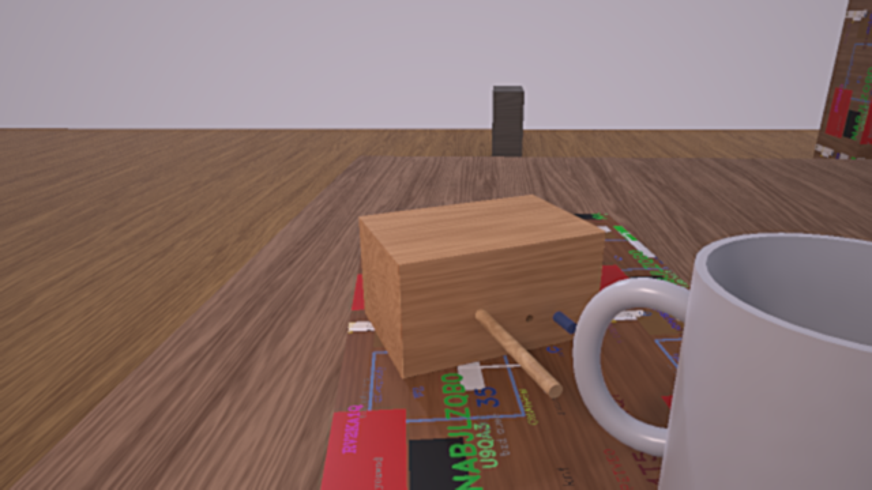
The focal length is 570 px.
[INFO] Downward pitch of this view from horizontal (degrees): 21
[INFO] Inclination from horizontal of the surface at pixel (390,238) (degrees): 0
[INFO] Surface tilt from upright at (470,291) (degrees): 0
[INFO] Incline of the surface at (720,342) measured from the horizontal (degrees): 90
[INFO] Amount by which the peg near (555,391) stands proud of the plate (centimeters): 7.0
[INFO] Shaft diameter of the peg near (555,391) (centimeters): 0.6
